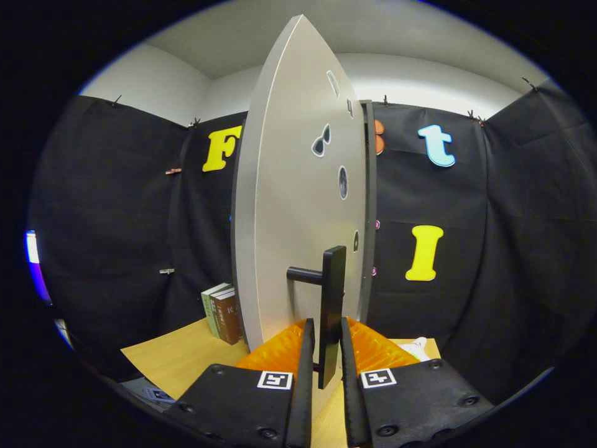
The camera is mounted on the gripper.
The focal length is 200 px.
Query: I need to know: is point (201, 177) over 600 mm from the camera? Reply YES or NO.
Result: YES
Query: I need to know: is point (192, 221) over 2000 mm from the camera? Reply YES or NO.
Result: NO
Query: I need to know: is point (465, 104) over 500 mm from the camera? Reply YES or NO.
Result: YES
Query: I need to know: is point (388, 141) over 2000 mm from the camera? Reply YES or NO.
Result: NO
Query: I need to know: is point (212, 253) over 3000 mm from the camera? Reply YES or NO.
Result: NO
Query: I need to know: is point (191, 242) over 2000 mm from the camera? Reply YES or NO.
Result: NO
